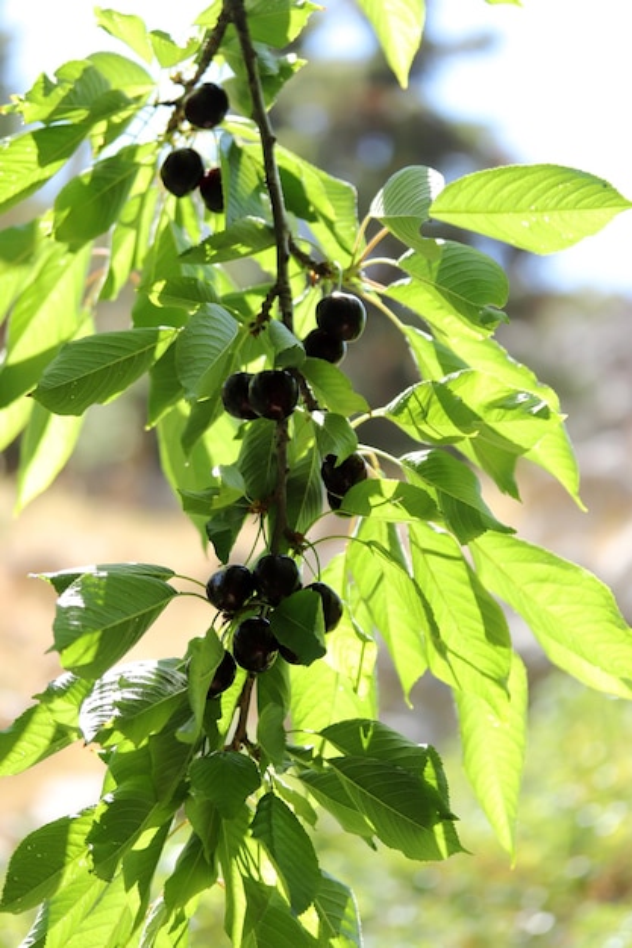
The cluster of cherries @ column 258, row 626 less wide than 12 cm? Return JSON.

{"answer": true}

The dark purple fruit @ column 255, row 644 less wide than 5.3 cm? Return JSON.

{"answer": true}

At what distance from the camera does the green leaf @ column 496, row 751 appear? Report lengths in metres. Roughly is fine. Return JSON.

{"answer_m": 0.87}

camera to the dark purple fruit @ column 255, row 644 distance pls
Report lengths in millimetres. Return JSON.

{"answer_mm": 733}

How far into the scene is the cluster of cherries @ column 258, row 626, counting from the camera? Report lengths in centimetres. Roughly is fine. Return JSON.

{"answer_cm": 74}

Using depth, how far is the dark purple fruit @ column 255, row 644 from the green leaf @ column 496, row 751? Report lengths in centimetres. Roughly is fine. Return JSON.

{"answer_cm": 19}

